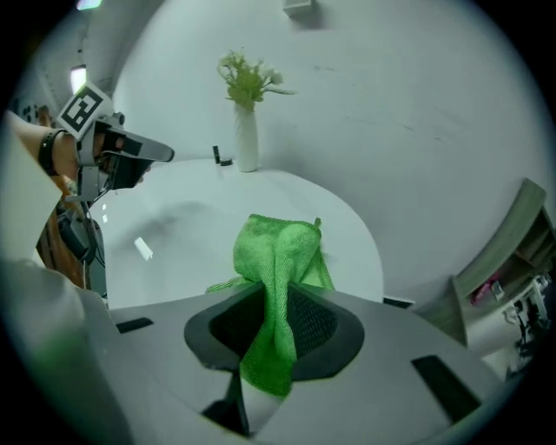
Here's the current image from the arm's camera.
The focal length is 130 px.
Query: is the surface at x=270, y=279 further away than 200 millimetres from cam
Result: nope
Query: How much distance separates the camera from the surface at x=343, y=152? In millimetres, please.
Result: I'd estimate 362 millimetres.
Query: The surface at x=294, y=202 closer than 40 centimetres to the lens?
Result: yep
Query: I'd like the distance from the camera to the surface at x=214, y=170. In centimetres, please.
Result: Close to 41.9 centimetres.
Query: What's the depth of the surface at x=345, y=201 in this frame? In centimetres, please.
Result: Roughly 44.4 centimetres.
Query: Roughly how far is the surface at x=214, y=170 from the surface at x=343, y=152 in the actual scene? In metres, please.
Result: ~0.436 metres
